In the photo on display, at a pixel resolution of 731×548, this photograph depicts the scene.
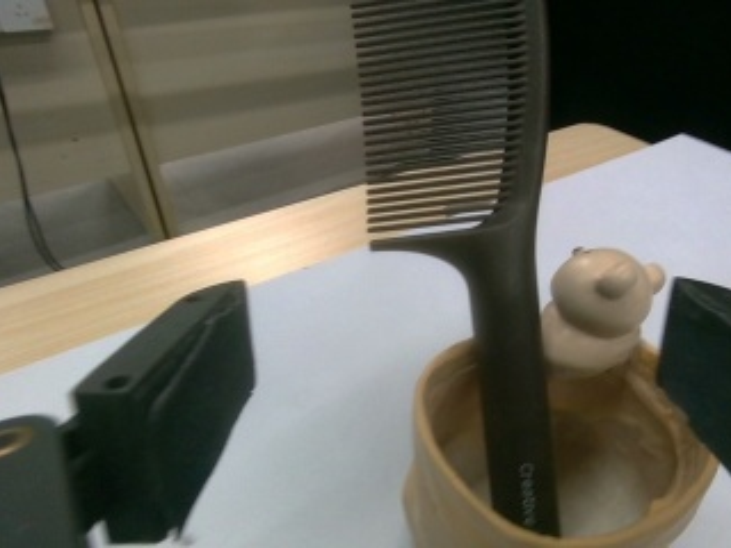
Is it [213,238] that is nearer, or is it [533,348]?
[533,348]

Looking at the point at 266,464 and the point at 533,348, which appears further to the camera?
the point at 266,464

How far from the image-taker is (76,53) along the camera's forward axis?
1.107 metres

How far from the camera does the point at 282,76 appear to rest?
138.7cm

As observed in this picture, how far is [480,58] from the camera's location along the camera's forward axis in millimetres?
111

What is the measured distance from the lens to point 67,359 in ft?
0.780

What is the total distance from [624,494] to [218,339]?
0.462 ft

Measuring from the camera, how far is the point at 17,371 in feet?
0.763

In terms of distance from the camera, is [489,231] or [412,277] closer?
[489,231]

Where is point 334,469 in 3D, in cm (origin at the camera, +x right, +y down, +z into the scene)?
(-1.1, 7.5, 19.2)

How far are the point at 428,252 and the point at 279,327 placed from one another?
135 millimetres

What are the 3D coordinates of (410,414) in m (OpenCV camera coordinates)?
(0.019, 0.060, 0.210)

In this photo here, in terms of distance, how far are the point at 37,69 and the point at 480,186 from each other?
1255 millimetres

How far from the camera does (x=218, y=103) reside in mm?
1342

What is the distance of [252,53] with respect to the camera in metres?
1.316

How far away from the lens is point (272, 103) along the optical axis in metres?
1.418

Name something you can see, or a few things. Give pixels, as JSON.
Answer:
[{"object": "tan cup", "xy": [460, 480]}]

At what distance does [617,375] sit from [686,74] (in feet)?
2.849
